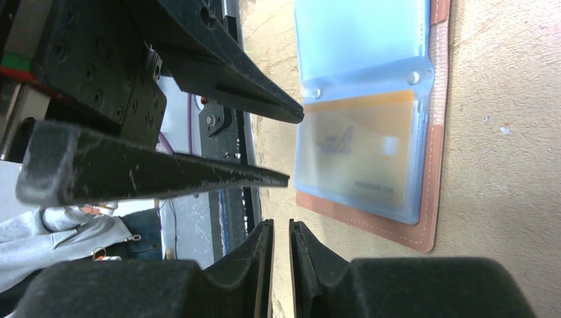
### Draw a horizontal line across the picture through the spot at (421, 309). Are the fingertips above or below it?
above

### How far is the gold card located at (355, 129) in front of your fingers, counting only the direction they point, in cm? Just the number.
5.5

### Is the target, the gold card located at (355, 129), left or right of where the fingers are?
right

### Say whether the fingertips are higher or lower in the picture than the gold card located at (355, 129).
lower

